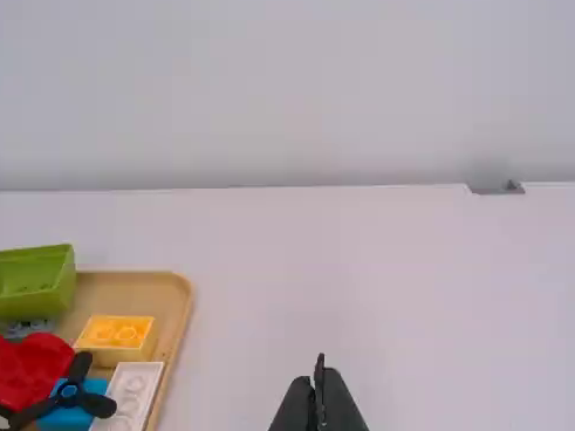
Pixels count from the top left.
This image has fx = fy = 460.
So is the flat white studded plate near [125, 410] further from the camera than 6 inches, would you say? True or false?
True.

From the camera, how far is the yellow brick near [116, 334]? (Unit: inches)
13.1 inches.

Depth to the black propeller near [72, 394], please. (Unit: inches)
11.1 inches.

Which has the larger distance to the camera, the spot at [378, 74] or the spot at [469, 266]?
The spot at [378, 74].

